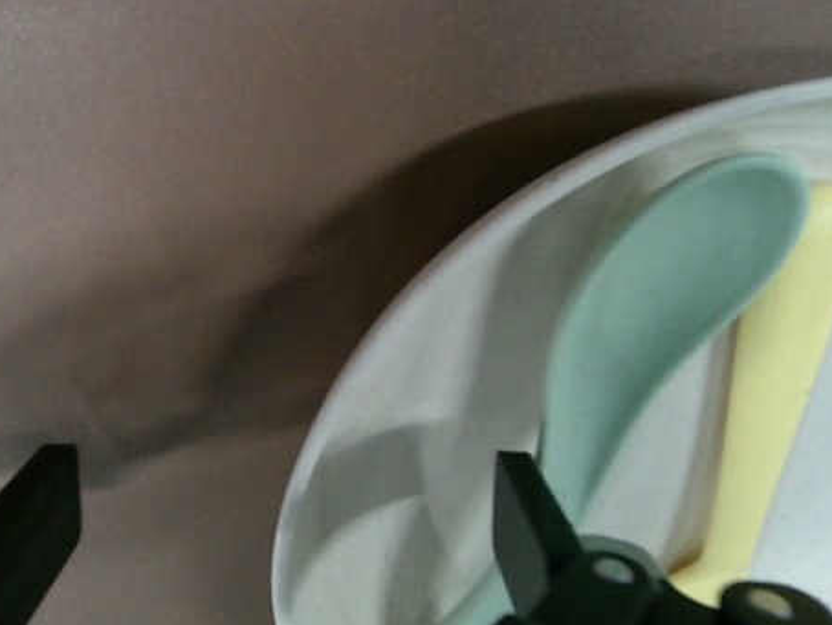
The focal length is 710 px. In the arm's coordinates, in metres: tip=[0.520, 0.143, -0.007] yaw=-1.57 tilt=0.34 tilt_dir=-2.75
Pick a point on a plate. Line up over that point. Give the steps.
Plate: pixel (382, 545)
Going straight down, the gripper lands at: (287, 492)
Gap right in the picture ≈ 0.021 m
Gap up in the picture ≈ -0.015 m
Picture right, in the arm's axes = (cos(yaw), sin(yaw)) = (cos(-1.57), sin(-1.57)) = (0.001, -1.000)
Picture up, in the arm's axes = (-sin(yaw), cos(yaw)) = (1.000, 0.001)
Move = gap right * picture right + gap up * picture up = 0.021 * (0.001, -1.000) + (-0.015) * (1.000, 0.001) = (-0.015, -0.021) m
New position = tip + move = (0.520, 0.143) + (-0.015, -0.021) = (0.505, 0.122) m
Length of the move = sqrt((-0.015)^2 + (-0.021)^2) = 0.026 m
Lined up already (within 0.02 m)? 0.026 >= 0.02, so no
